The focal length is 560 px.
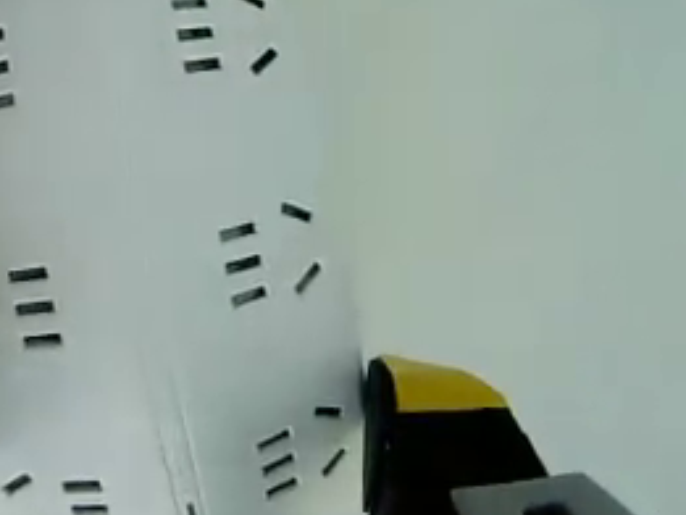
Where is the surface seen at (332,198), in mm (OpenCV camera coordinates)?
(-2, -12, 116)

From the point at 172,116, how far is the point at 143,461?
0.068 metres

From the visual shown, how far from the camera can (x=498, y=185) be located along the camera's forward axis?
0.548 ft

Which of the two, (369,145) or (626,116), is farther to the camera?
(626,116)

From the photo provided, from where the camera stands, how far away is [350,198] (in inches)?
5.72

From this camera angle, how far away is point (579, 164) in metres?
0.184

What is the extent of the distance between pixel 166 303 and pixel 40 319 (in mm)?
23

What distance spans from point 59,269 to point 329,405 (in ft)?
0.210

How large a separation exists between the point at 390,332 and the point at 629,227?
0.377 ft

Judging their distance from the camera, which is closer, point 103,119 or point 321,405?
point 103,119

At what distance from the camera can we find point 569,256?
7.30 inches

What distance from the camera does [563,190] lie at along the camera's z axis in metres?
0.181

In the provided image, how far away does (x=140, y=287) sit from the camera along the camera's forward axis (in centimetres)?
9.5

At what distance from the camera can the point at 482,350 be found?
0.172m

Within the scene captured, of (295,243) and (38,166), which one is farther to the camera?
(295,243)

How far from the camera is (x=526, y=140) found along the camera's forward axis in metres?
0.171

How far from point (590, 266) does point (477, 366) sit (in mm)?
59

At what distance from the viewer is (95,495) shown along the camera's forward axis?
0.324 ft

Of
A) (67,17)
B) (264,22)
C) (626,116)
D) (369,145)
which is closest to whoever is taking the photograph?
(67,17)

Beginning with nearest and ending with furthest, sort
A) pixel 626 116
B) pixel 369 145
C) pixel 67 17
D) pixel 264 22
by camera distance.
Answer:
pixel 67 17, pixel 264 22, pixel 369 145, pixel 626 116

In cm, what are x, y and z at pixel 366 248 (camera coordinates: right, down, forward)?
(0.6, -0.2, 14.9)

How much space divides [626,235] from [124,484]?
0.625 ft

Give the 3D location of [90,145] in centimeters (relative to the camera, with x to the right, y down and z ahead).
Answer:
(-4.4, -1.9, 8.9)
